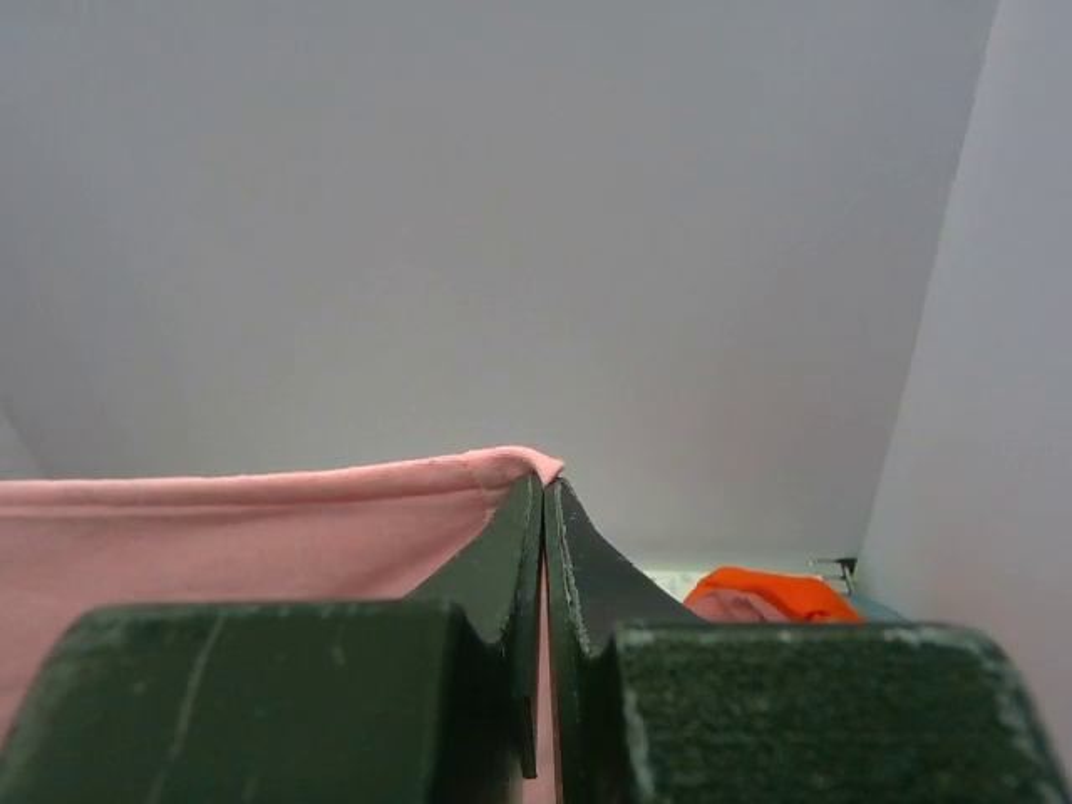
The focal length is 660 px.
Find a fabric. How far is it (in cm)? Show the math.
Pixel: (731, 595)
Edge pixels: (689, 593), (841, 596)
Span in pixels = sqrt((841 - 689)**2 + (596 - 593)**2) = 152 px
Real span ~ 16.3 cm
Depth = focal length * real span / span in pixels = 660 * 16.3 / 152 = 70.8 cm
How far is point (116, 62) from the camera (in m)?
0.65
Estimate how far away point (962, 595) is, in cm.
62.5
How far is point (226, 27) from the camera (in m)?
0.62
